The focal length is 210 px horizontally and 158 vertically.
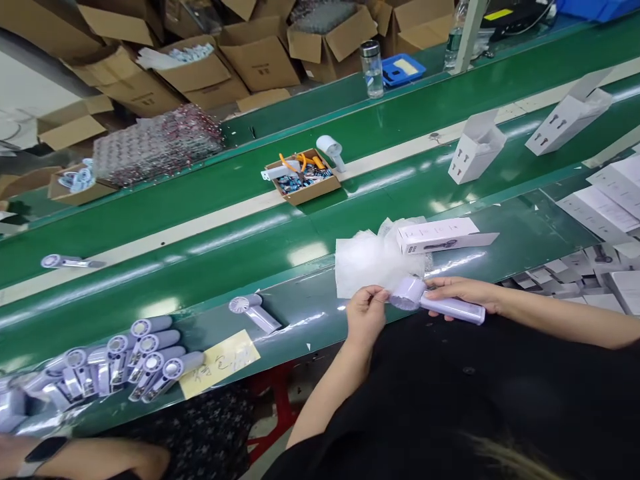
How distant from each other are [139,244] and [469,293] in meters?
1.084

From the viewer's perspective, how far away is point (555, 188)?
473mm

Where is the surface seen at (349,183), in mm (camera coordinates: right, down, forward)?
(112, -276, 773)

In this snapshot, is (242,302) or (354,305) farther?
(242,302)

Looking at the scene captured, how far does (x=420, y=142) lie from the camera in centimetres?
67.3

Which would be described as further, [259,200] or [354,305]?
[259,200]

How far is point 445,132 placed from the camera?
0.658 meters

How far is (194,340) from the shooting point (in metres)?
0.708

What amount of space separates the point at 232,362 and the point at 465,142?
968mm

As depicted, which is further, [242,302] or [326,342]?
[242,302]

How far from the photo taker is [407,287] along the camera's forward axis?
1.119ft

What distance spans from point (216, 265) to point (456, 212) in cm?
82.0

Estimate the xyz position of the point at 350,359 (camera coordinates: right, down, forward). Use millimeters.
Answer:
(46, 233, 307)

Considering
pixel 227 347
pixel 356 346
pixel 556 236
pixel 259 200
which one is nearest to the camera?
pixel 356 346

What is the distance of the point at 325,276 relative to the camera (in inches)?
24.18

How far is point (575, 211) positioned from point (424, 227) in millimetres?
431

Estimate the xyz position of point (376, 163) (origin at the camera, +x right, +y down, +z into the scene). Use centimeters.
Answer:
(19.4, -35.6, 70.6)

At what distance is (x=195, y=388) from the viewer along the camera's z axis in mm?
653

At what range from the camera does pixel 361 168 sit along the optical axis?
72.2 cm

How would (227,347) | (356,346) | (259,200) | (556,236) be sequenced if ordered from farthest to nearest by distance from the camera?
(259,200) → (227,347) → (556,236) → (356,346)

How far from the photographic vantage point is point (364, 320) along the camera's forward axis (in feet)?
1.051

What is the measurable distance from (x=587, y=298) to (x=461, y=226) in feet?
2.190

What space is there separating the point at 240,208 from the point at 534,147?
1.020 metres
